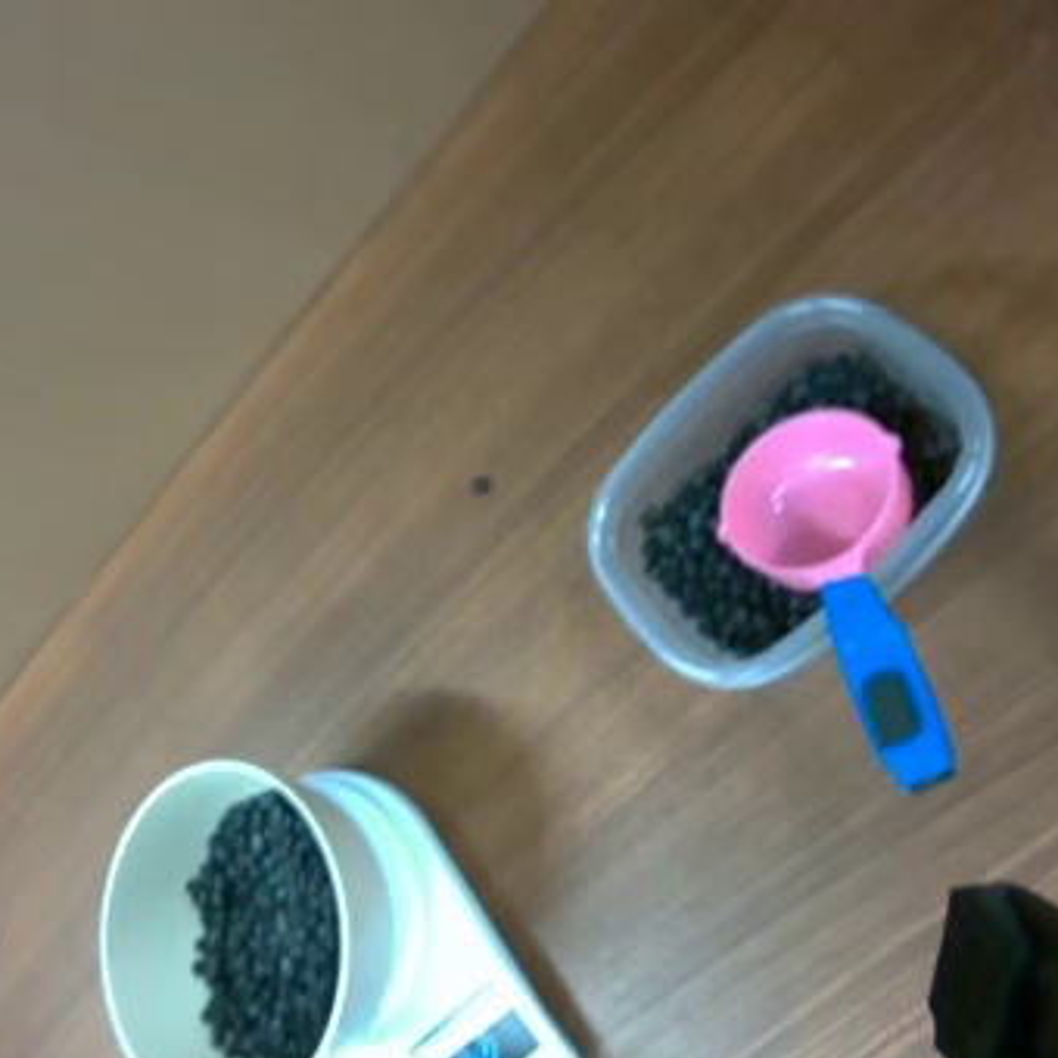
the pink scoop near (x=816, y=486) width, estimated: 8 centimeters
